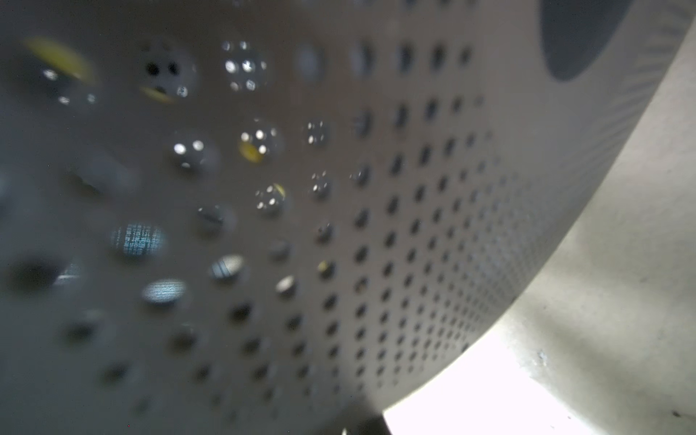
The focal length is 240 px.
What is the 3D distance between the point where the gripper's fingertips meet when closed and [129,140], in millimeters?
93

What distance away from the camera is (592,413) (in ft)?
0.326

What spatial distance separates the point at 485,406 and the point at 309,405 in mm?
121

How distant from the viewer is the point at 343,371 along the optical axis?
57mm

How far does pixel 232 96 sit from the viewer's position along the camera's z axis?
0.090 feet

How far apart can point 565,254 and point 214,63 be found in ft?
0.478

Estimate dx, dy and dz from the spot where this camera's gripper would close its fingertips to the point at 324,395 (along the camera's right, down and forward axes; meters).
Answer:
(-0.003, -0.011, -0.038)

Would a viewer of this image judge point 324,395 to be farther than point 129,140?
Yes

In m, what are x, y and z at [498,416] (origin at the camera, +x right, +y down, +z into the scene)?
(0.077, 0.095, 0.122)

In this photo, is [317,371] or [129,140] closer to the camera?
[129,140]

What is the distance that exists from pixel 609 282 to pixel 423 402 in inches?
4.54

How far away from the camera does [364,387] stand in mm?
63

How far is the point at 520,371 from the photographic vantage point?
0.118 metres

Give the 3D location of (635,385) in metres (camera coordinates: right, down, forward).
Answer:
(0.110, 0.061, 0.092)

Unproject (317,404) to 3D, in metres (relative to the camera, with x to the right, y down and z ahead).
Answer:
(-0.006, 0.040, 0.056)

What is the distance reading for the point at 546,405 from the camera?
0.110 m

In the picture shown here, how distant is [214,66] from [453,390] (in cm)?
17.5

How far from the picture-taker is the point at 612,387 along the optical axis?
0.096m

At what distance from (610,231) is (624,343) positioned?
4.1 cm

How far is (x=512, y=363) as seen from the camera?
0.396 ft

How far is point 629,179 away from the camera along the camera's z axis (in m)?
0.099
